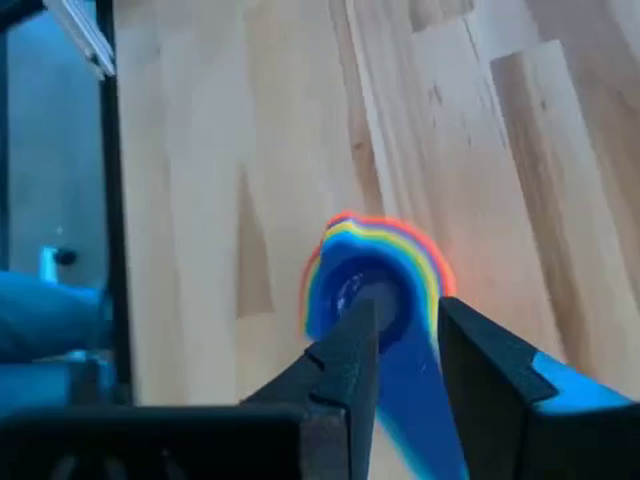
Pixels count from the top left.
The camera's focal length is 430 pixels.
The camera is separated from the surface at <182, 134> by 379 mm.
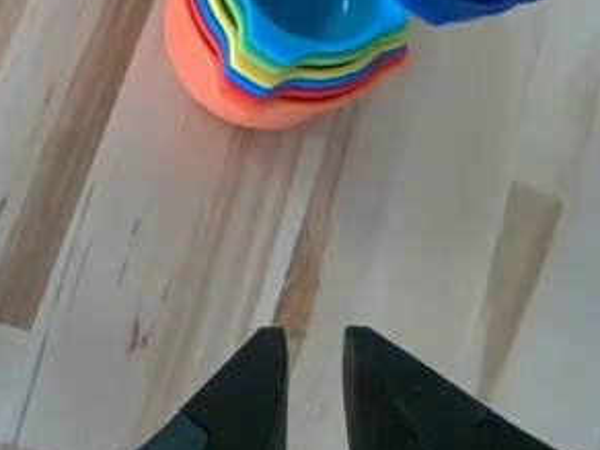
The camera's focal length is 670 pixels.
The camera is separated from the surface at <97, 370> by 244 mm.
